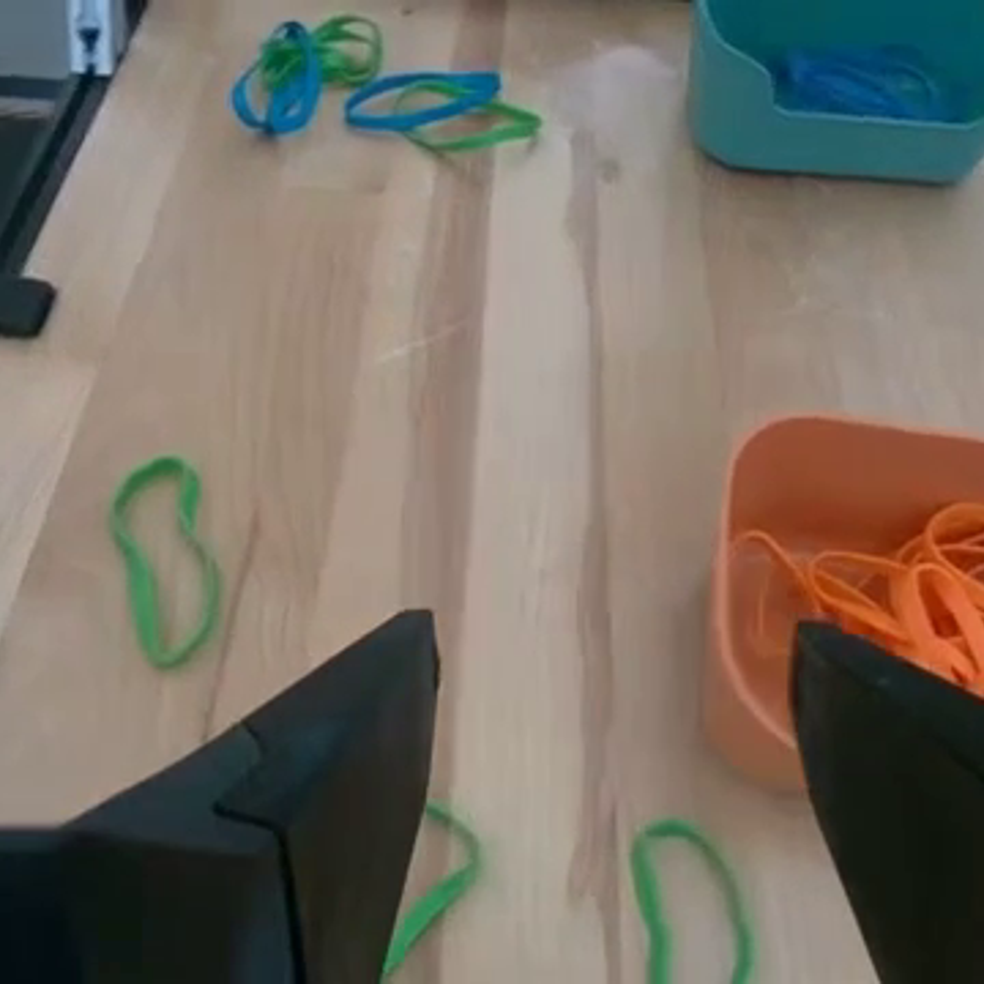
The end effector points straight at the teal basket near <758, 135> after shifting 3.4 inches right and 2.7 inches up.
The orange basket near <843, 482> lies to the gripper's right.
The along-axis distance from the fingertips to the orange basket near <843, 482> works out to 6.4 inches.
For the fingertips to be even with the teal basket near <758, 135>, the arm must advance 12.8 inches.
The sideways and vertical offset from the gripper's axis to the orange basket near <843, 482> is 3.3 inches right and 1.4 inches down.
